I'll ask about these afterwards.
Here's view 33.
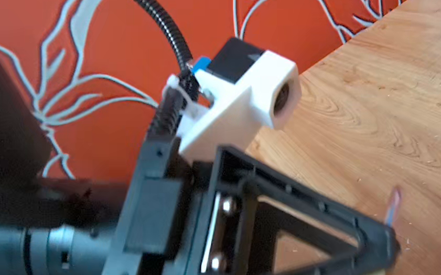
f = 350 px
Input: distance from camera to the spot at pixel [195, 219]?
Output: approximately 13.8 centimeters
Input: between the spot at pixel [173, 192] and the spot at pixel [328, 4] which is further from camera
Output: the spot at pixel [328, 4]
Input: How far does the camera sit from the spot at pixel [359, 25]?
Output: approximately 66.7 centimeters
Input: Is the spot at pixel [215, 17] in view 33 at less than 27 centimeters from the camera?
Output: no
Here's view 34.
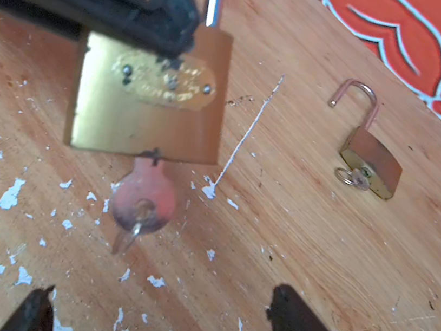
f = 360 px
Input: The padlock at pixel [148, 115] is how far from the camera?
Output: approximately 9.6 centimeters
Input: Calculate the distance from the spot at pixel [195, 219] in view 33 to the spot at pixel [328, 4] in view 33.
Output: approximately 60.1 centimeters
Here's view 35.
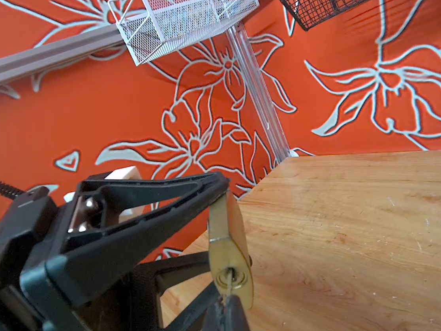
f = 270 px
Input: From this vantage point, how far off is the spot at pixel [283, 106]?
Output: approximately 71.1 centimeters
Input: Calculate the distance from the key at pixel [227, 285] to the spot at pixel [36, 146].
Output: approximately 48.1 centimeters
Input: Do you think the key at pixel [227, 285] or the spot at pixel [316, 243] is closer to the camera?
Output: the key at pixel [227, 285]
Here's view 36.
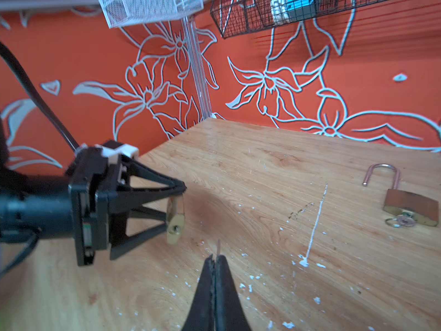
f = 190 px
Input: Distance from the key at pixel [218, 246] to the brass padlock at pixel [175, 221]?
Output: approximately 14.1 centimeters
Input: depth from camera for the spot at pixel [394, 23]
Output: approximately 36.3 centimeters
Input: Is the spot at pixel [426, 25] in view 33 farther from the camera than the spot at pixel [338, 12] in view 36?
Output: yes
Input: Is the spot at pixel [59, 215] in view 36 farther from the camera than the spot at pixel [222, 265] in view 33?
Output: yes
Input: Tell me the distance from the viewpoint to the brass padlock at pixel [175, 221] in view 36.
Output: approximately 19.6 centimeters
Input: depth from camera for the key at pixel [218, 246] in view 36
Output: approximately 31.0 centimeters
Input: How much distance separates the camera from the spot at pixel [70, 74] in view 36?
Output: approximately 48.8 centimeters
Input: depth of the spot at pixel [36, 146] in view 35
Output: approximately 46.8 centimeters
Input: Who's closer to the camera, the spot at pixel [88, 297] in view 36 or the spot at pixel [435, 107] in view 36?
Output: the spot at pixel [88, 297] in view 36
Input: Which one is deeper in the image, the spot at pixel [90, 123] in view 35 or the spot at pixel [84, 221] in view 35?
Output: the spot at pixel [90, 123] in view 35
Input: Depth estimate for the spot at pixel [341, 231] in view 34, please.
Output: approximately 34.5 centimeters
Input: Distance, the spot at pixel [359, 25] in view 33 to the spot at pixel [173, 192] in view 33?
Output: approximately 64.1 centimeters
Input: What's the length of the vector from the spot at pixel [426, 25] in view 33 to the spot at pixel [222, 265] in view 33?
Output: approximately 54.7 centimeters
